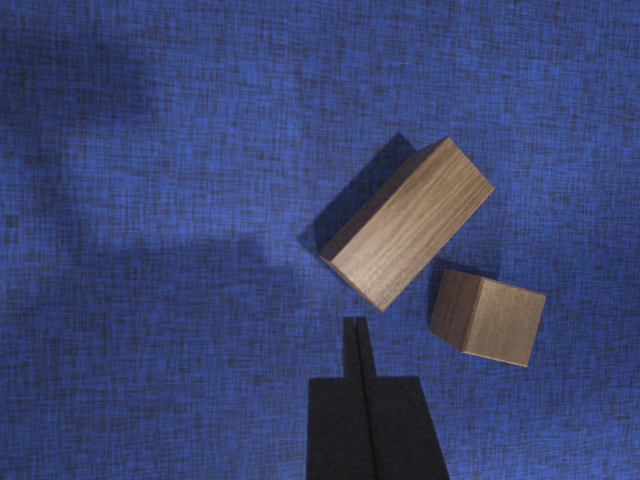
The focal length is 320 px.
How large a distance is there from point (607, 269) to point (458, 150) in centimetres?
18.4

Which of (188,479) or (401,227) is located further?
(188,479)

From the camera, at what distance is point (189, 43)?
19.9cm

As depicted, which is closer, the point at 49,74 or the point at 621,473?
the point at 49,74

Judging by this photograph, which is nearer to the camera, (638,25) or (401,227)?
(401,227)

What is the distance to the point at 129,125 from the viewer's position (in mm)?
196

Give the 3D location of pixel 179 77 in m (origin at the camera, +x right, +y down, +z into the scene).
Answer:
(-0.088, -0.102, 0.199)

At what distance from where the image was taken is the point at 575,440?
255 millimetres

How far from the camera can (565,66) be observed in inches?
9.41

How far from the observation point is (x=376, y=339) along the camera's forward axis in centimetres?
22.6

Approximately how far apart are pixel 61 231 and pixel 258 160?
0.416 ft

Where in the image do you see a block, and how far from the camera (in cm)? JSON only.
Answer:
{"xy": [487, 317], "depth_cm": 19.0}

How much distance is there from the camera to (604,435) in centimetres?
25.9

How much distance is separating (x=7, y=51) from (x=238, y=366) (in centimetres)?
23.4

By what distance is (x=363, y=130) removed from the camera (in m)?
0.218

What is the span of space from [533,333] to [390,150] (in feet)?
0.485

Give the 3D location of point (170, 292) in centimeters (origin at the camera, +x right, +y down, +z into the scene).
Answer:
(-9.6, 3.4, 20.4)

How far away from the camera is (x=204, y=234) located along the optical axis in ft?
0.674
